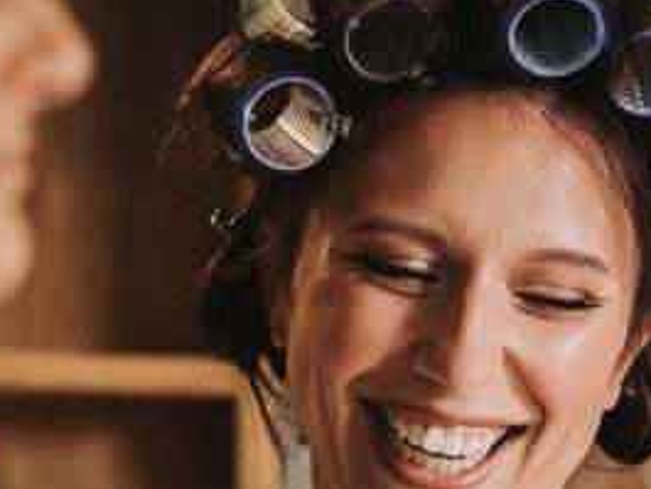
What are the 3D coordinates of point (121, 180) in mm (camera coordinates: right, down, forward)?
(-229, -72, 2765)

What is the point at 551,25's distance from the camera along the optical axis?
165 centimetres

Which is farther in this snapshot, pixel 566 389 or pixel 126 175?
pixel 126 175

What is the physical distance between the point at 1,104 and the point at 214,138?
40.2 inches

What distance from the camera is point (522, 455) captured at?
1.67 m

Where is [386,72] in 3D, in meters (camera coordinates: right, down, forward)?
(0.04, -0.12, 1.68)

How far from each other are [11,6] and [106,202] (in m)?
1.95

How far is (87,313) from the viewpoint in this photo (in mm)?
2774

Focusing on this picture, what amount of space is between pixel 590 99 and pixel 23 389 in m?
1.11

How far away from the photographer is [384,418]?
1.67 m

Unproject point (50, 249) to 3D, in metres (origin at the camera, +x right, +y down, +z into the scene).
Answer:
(-0.31, 0.01, 2.77)

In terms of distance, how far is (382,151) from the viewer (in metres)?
1.69

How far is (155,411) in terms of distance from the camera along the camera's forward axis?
2733 mm

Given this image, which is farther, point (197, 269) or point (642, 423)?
point (197, 269)

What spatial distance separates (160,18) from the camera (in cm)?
272

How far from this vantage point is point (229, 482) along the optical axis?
2725 mm

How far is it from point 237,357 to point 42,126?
0.90m

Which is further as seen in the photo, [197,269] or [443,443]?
[197,269]

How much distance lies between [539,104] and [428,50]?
0.27 ft

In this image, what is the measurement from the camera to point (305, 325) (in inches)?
67.3

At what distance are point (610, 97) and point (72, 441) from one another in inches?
47.5
